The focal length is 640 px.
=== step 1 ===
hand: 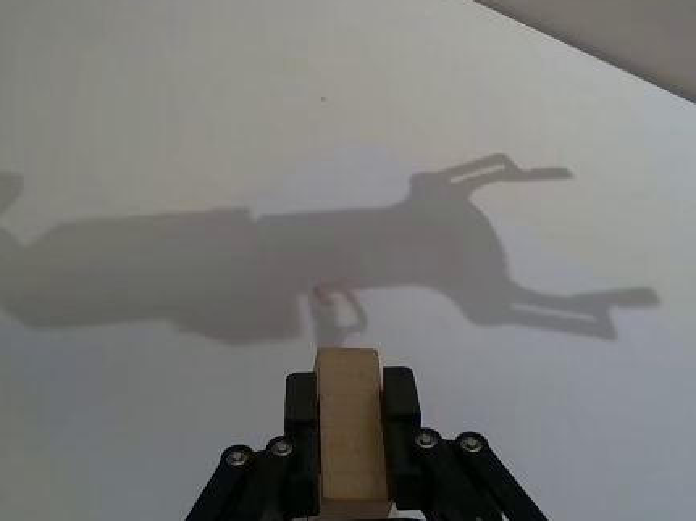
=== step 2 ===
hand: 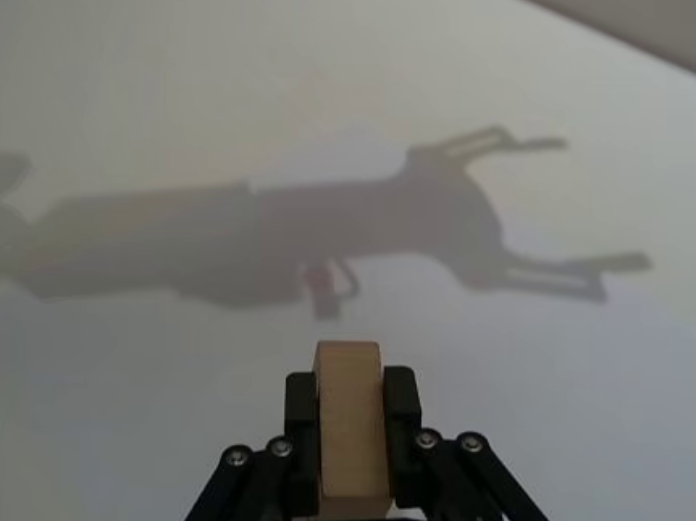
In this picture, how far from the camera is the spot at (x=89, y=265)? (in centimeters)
27.1 centimetres.
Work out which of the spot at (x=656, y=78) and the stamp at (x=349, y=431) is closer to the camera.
The stamp at (x=349, y=431).
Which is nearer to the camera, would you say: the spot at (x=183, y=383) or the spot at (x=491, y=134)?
The spot at (x=183, y=383).
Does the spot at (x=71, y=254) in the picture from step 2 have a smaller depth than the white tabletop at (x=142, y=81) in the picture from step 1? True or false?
True.
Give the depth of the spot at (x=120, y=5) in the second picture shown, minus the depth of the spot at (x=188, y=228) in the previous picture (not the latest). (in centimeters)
15.9 centimetres.
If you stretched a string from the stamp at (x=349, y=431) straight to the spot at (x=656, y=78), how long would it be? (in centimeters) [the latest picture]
34.1 centimetres.
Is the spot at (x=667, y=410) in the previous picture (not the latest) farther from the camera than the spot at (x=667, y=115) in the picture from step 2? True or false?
False.
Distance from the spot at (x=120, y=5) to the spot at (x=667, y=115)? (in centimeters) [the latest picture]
37.8 centimetres.
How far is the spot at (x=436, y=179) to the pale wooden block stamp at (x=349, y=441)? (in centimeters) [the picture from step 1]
19.9 centimetres.
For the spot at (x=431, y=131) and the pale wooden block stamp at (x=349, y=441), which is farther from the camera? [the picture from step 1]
The spot at (x=431, y=131).
